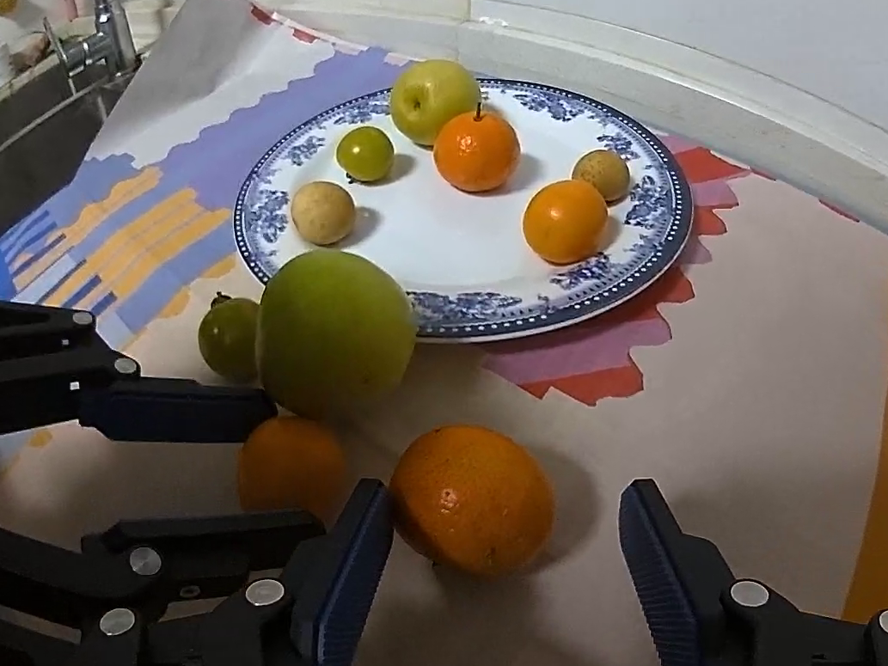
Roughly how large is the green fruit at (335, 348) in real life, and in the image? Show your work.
Physical span: about 4.6 cm
Edge pixels: (329, 416), (344, 251)
Span in the image = sqrt((344 - 329)^2 + (416 - 251)^2) = 166 px
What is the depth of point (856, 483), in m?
0.156
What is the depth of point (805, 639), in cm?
6.1
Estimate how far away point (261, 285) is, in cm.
20.8
